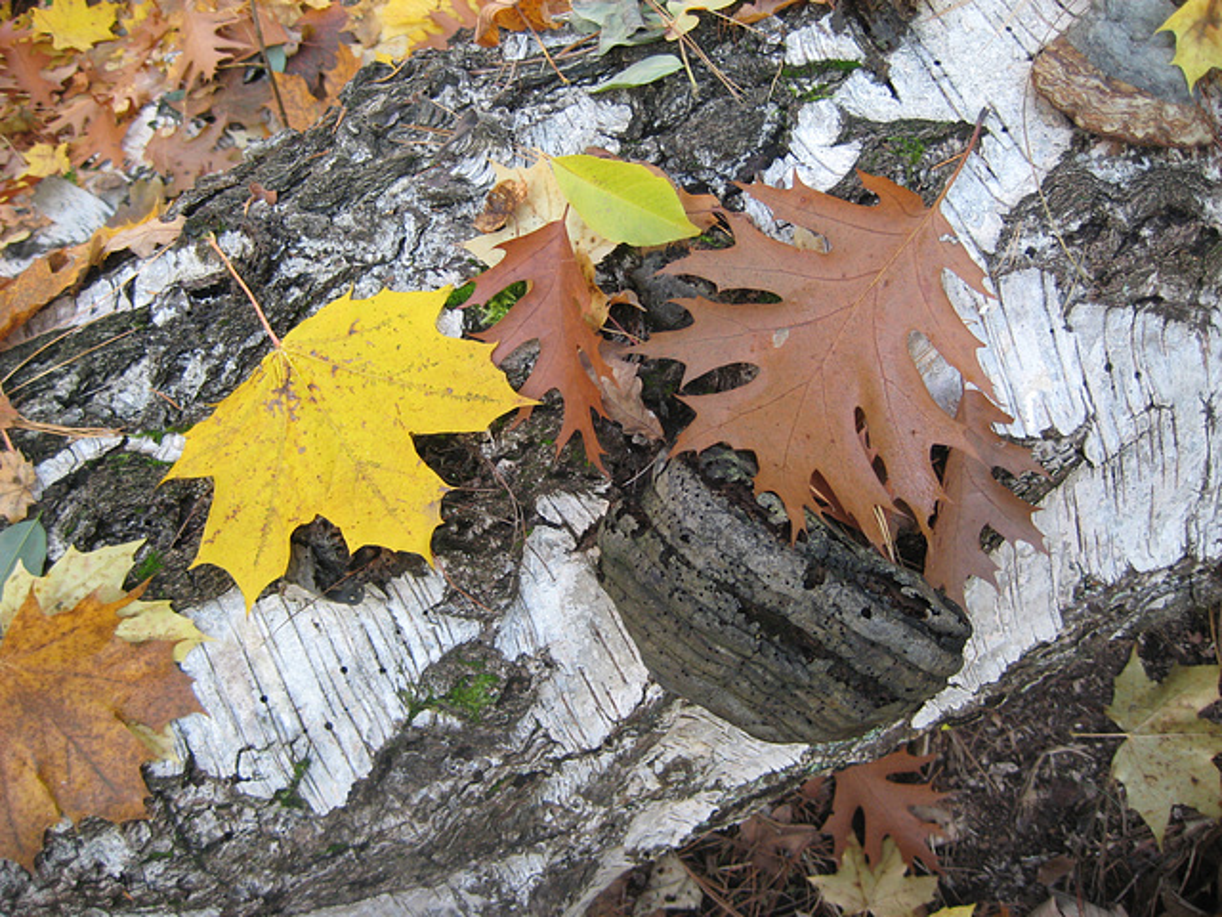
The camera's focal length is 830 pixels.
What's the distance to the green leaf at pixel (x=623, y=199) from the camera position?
294 millimetres

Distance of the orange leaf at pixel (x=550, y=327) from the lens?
303 millimetres

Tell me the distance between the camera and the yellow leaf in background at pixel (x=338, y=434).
295 millimetres

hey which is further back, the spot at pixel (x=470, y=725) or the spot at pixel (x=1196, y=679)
the spot at pixel (x=1196, y=679)

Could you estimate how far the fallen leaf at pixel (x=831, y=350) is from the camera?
293 millimetres

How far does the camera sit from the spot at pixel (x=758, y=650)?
302 millimetres

